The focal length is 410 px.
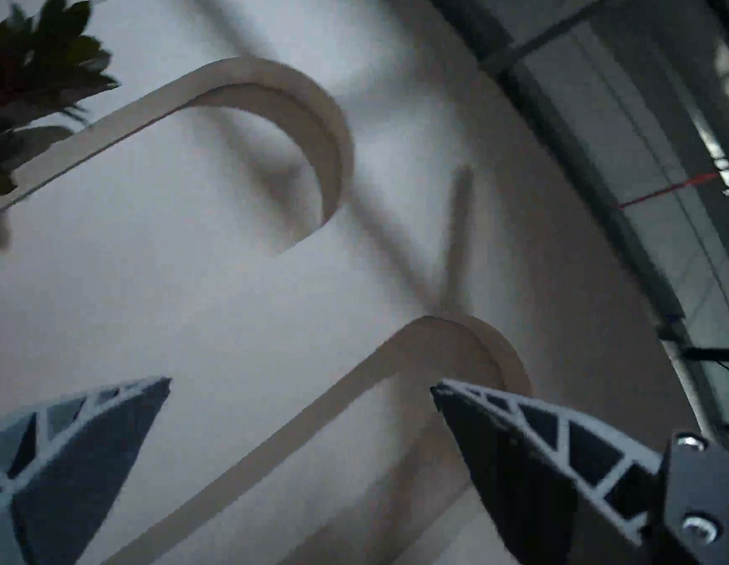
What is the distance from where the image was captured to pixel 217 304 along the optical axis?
1371 millimetres

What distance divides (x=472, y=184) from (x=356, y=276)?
0.696 metres

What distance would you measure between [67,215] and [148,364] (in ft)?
2.269

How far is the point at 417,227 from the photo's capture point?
1693 millimetres

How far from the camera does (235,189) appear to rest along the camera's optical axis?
162.7 centimetres

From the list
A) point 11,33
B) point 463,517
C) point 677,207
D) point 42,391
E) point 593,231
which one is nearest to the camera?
point 11,33

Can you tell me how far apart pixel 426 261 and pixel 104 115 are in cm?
135.4

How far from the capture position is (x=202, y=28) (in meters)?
1.478

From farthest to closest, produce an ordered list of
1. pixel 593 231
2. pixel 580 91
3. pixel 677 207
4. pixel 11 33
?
pixel 677 207 → pixel 580 91 → pixel 593 231 → pixel 11 33

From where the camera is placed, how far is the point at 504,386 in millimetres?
1956

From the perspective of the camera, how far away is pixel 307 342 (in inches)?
57.68

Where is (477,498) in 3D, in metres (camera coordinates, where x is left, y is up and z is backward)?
(-0.489, -0.906, -1.716)

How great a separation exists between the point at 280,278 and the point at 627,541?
4.751 feet

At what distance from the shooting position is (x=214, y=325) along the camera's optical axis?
1.357 metres

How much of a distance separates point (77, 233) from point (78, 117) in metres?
0.451

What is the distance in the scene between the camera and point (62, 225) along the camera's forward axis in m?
1.366

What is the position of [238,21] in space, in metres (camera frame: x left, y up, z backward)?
(0.503, 1.085, -1.537)

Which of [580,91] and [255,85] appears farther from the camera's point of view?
[580,91]

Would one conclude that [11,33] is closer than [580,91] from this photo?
Yes

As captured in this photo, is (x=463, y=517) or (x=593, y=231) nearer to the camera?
(x=463, y=517)

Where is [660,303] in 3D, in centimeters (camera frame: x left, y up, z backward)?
(-161.2, -12.0, -218.9)

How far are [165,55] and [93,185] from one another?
59.0 centimetres

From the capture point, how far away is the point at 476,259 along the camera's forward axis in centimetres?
177.3
